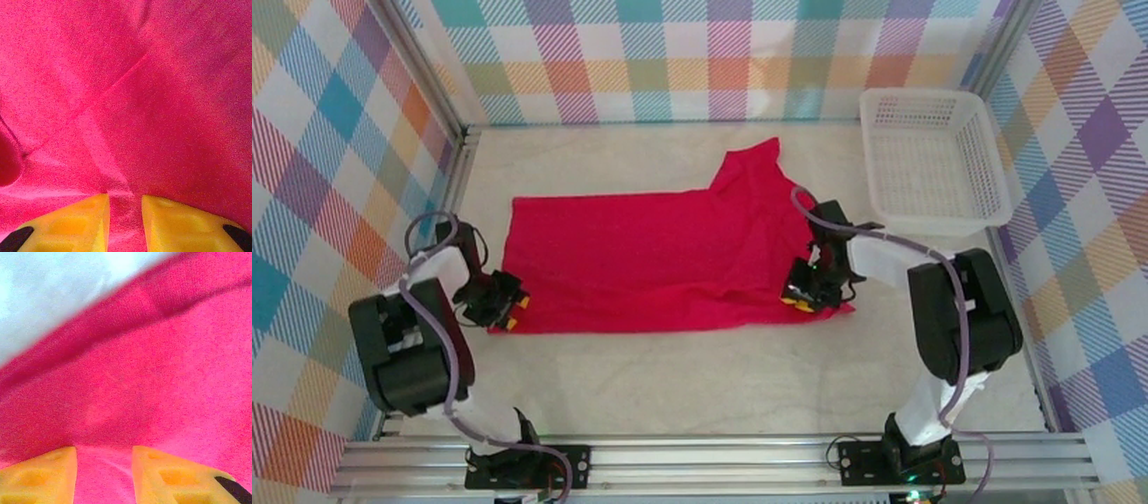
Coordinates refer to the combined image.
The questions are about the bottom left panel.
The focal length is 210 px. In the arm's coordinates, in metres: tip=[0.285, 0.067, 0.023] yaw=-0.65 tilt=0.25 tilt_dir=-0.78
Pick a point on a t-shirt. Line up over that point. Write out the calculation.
T-shirt: at (147, 383)
Going straight down, the gripper lands at: (101, 449)
Offset right in the image ≈ 0.021 m
Offset up in the image ≈ 0.032 m
Image right, in the arm's axes = (cos(yaw), sin(yaw)) = (cos(-0.65), sin(-0.65)) = (0.796, -0.605)
Image up, in the arm's axes = (-sin(yaw), cos(yaw)) = (0.605, 0.796)
Move = offset right × image right + offset up × image up = 0.021 × (0.796, -0.605) + 0.032 × (0.605, 0.796) = (0.036, 0.013) m
Goal = tip + move = (0.285, 0.067) + (0.036, 0.013) = (0.321, 0.080) m
Length of the move = √(0.036² + 0.013²) = 0.038 m
Lined up before the move (within 0.02 m)? 0.038 ≥ 0.02, so no
